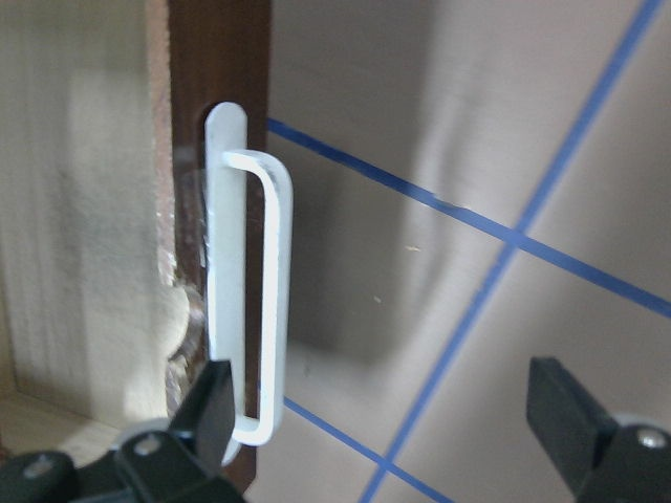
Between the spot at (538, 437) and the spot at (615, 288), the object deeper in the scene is the spot at (615, 288).
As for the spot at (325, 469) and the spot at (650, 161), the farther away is the spot at (325, 469).
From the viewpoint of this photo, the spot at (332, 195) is 38.1 centimetres away.
